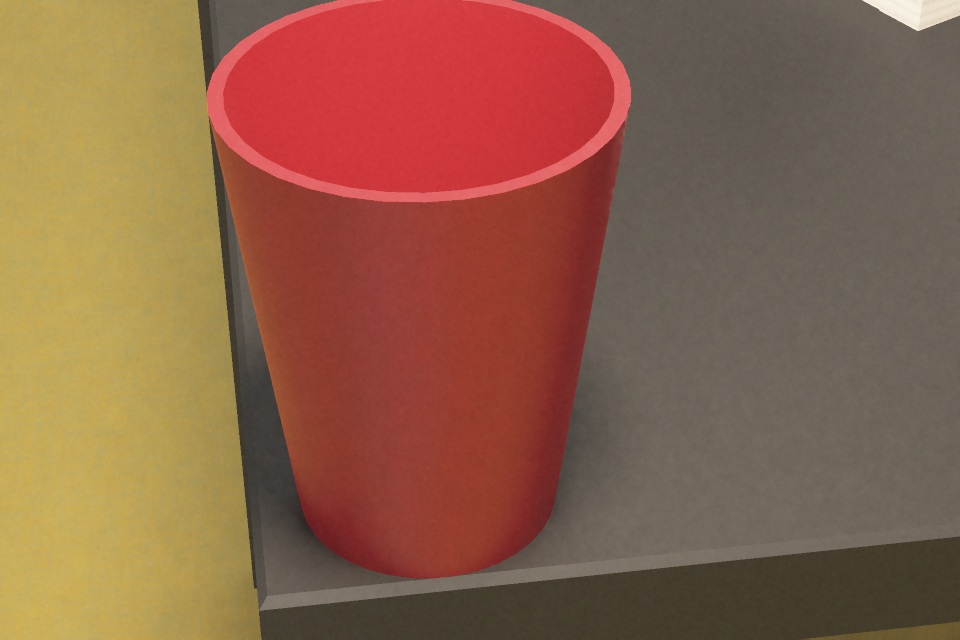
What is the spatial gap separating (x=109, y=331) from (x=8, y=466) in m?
0.203

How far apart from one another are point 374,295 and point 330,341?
17mm

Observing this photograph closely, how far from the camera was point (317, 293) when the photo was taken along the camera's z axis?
0.352 metres

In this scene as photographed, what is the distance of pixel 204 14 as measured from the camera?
4.103ft

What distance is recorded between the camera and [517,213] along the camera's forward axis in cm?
33.9

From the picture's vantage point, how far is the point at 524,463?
38.7 cm

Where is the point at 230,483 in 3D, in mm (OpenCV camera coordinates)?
(-213, 140, 1655)

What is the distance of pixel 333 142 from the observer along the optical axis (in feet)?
1.317

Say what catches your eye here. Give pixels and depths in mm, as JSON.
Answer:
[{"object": "cup", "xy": [422, 288], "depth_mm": 345}]

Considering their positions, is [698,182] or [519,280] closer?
[519,280]

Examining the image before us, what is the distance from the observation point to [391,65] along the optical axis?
0.399 m

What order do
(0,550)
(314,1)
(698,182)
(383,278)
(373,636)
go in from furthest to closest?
(0,550), (314,1), (698,182), (373,636), (383,278)

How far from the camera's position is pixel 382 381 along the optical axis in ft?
1.187

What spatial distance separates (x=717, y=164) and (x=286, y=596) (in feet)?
0.645

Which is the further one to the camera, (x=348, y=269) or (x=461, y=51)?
(x=461, y=51)

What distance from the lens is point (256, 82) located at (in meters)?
0.379

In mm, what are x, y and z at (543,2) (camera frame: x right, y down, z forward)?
(20, -100, 608)

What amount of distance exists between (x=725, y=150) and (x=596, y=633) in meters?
0.173
